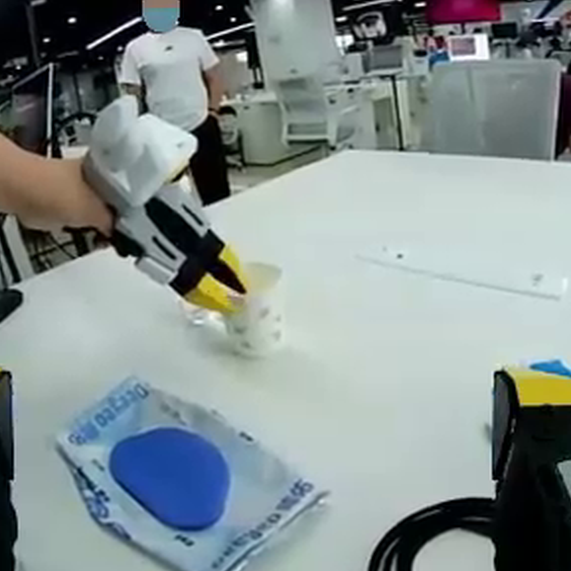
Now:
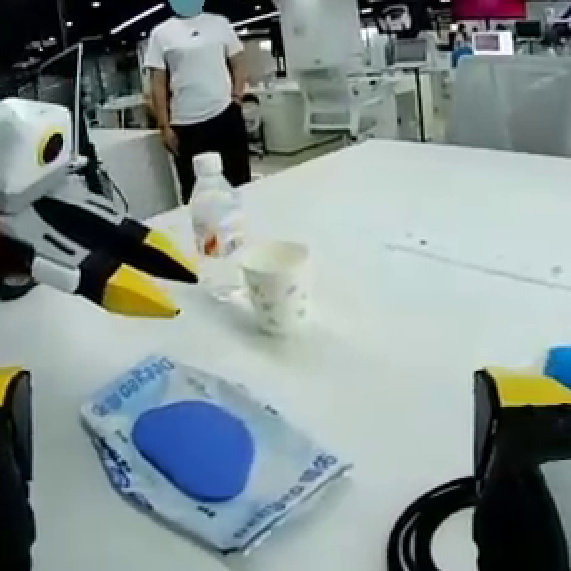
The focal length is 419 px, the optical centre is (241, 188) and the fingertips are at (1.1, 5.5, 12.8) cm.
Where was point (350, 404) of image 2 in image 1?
[326, 427]
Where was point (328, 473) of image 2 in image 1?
[305, 500]
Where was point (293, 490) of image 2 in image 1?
[270, 519]
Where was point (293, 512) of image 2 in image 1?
[269, 541]
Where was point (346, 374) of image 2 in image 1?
[322, 397]
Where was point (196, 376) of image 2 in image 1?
[171, 402]
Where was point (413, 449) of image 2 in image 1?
[393, 471]
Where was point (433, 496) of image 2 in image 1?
[414, 521]
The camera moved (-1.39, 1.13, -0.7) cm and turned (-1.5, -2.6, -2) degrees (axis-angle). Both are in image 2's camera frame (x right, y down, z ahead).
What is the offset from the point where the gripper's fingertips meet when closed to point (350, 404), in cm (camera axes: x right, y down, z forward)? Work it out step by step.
Same point in image 1: (326, 427)
Lens distortion: too large to triangulate
Estimated depth ≈ 30.9 cm
Right of the camera ≈ 9.1 cm
Down from the camera ≈ 18.1 cm
Offset = (right, down, depth) - fingertips = (9.1, 18.1, 30.9) - (1.1, 5.5, 12.8) = (8.0, 12.6, 18.1) cm
Is that point where the fingertips would close? no
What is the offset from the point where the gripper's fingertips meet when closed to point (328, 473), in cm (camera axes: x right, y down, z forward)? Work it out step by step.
Same point in image 1: (305, 500)
Lens distortion: too large to triangulate
Estimated depth ≈ 24.2 cm
Right of the camera ≈ 6.2 cm
Down from the camera ≈ 20.2 cm
Offset = (right, down, depth) - fingertips = (6.2, 20.2, 24.2) - (1.1, 5.5, 12.8) = (5.1, 14.7, 11.4) cm
Is that point where the fingertips would close? no
